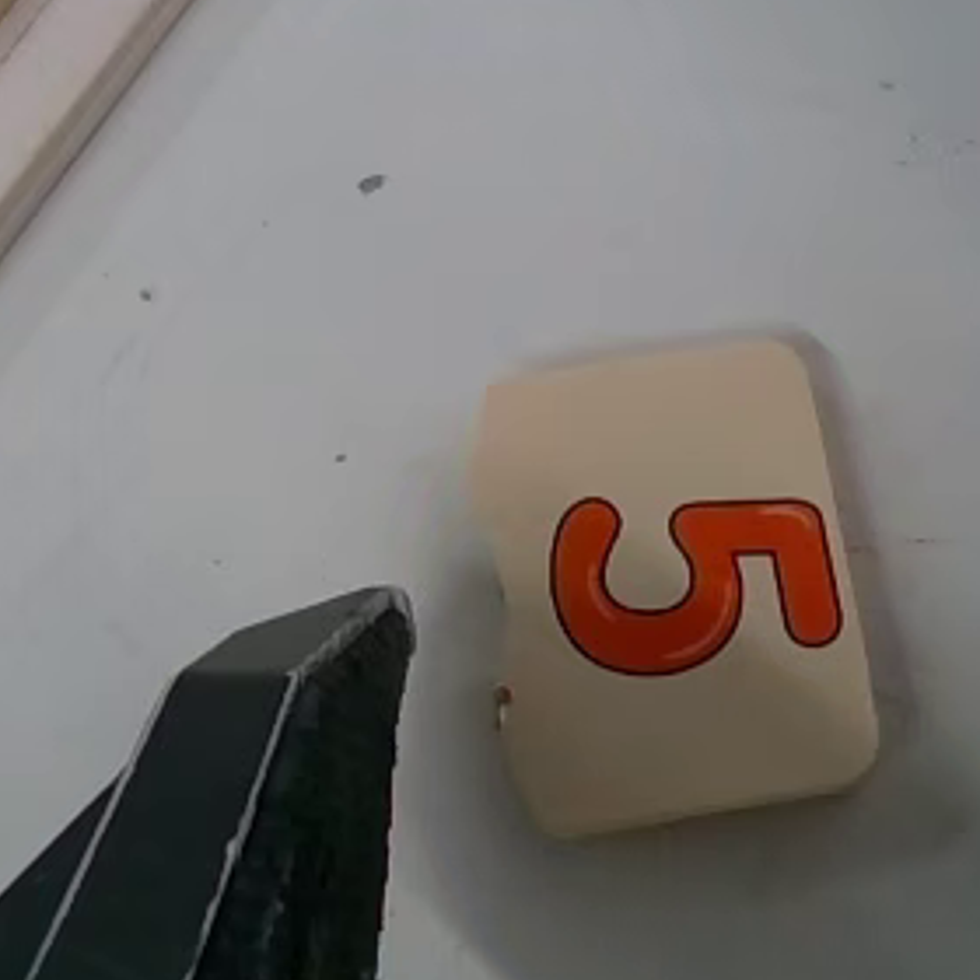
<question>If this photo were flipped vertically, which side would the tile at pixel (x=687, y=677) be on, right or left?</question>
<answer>right</answer>
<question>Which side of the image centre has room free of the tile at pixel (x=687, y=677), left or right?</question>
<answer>left</answer>
